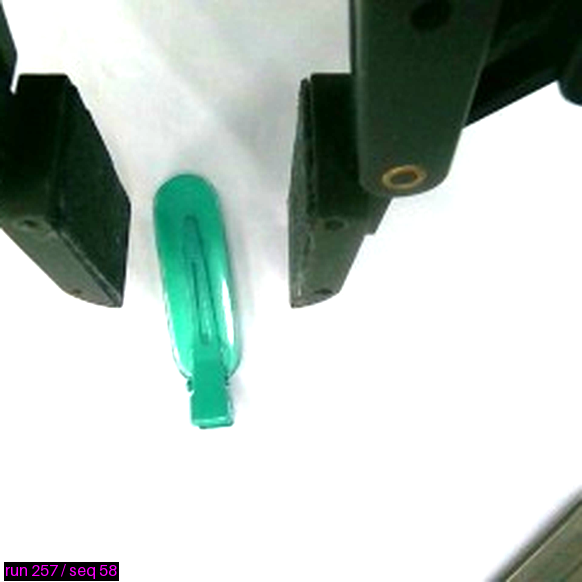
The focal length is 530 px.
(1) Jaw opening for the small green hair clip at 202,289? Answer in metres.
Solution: about 0.015 m
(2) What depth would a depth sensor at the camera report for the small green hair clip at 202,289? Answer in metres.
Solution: about 0.111 m
